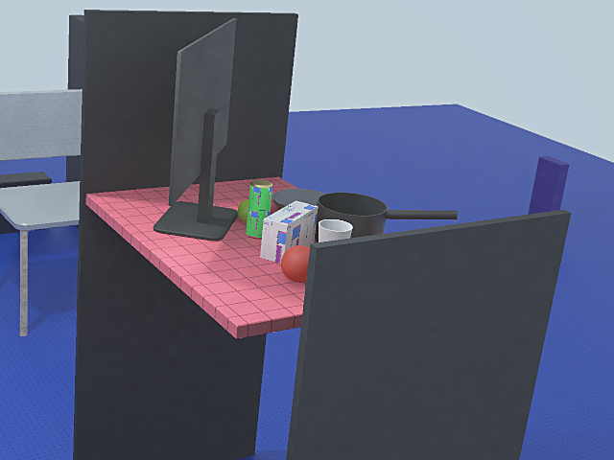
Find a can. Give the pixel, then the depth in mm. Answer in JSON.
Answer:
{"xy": [258, 207], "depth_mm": 2290}

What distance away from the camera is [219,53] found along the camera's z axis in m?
2.335

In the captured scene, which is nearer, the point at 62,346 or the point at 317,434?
the point at 317,434

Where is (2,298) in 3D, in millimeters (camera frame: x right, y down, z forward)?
(-1249, 281, 4005)

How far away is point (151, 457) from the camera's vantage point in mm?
2909

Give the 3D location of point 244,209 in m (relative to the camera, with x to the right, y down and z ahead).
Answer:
(-0.153, -0.050, 2.386)

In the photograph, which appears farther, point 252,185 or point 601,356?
point 601,356

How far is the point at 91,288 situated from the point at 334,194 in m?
0.713

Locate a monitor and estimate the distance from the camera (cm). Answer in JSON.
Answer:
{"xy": [200, 135], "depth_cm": 225.9}

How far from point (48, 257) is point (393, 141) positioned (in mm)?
3274

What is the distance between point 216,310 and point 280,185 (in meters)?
0.843

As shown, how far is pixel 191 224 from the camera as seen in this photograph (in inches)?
92.04

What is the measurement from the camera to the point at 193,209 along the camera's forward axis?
2.441 meters

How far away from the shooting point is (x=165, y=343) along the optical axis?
2.793 metres

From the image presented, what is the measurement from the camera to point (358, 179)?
6.089 meters

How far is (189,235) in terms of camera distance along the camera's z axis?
2.280 metres

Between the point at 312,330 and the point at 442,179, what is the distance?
4.738m

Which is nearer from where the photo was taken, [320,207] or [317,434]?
[317,434]

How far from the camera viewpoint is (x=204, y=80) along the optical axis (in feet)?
7.302
